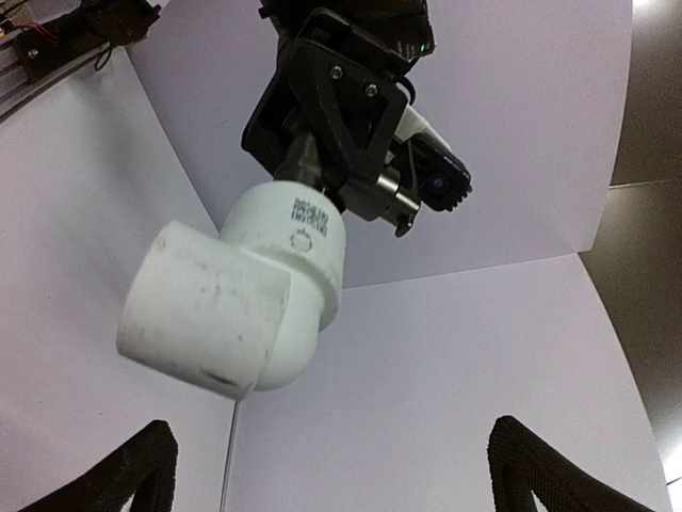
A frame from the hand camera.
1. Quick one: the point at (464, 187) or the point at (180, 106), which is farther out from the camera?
point at (180, 106)
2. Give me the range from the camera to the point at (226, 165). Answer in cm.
72.6
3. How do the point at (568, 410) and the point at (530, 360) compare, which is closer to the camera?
point at (568, 410)
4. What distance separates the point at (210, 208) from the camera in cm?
79.9
